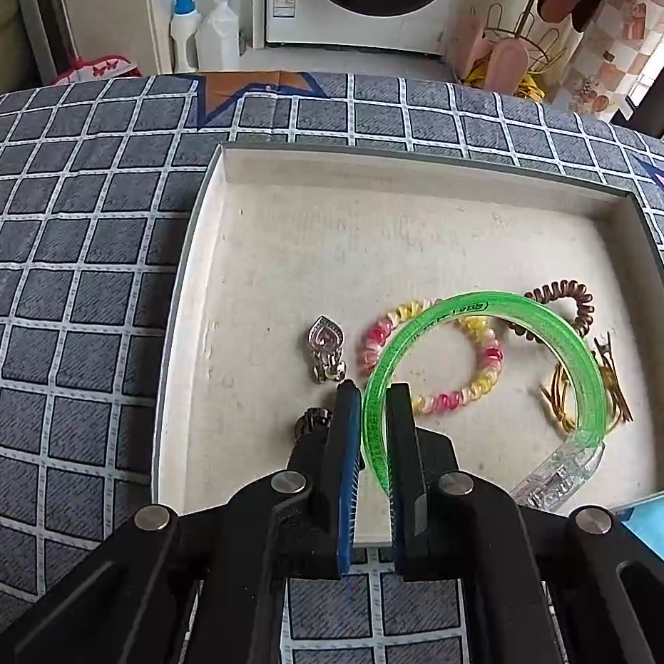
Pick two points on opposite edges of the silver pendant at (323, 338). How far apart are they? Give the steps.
Real size ≈ 3.3 cm
Endpoints: (322, 315), (327, 381)
Size in the image = √((327 - 322)² + (381 - 315)²) = 66 px
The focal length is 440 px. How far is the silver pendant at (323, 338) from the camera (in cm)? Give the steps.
Depth = focal length × real size / size in the image = 440 × 3.3 / 66 = 22.0 cm
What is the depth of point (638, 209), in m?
0.273
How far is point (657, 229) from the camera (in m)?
0.316
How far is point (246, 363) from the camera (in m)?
0.212
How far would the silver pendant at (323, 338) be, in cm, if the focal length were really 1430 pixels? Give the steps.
Depth = focal length × real size / size in the image = 1430 × 3.3 / 66 = 71.5 cm
